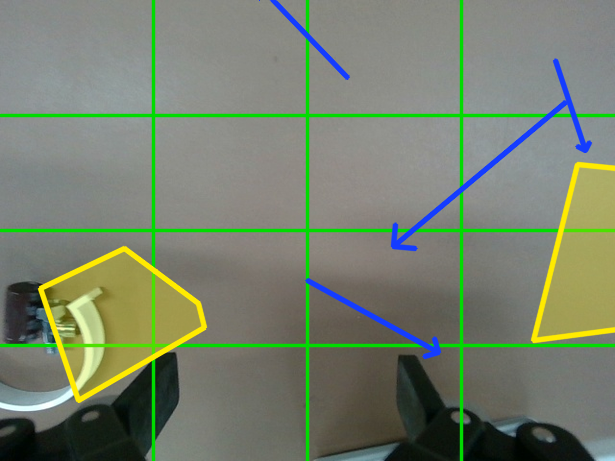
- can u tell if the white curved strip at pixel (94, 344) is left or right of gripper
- Left
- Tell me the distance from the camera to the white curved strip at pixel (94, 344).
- Approx. 39.8 centimeters
